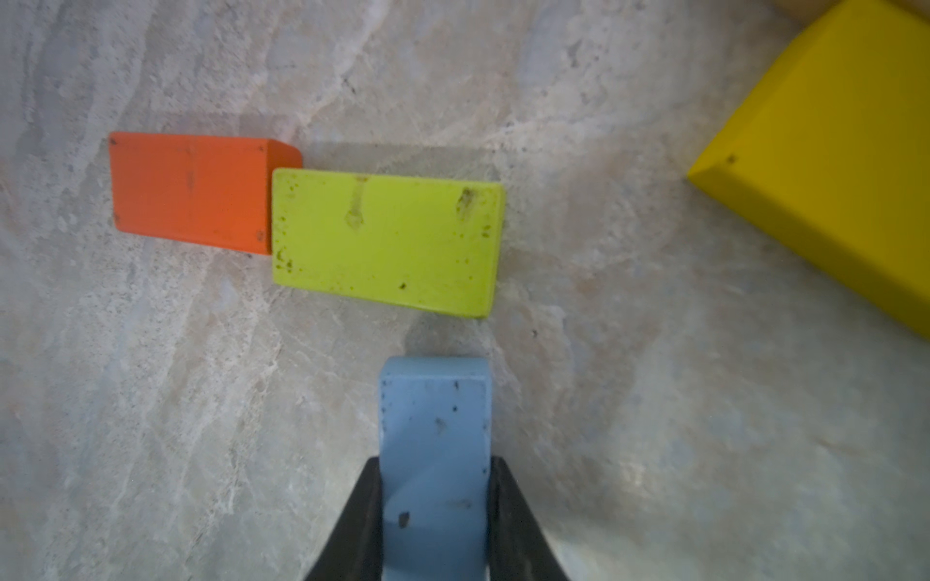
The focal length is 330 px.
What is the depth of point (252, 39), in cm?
10.2
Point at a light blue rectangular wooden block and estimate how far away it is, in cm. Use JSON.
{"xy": [436, 413], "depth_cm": 8.1}
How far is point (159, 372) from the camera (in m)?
0.133
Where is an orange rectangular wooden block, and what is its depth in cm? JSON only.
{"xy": [192, 188], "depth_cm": 9.7}
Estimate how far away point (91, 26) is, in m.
0.117
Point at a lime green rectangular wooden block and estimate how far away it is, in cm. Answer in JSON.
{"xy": [387, 241], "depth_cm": 8.5}
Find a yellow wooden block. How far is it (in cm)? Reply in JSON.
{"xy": [824, 151], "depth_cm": 6.1}
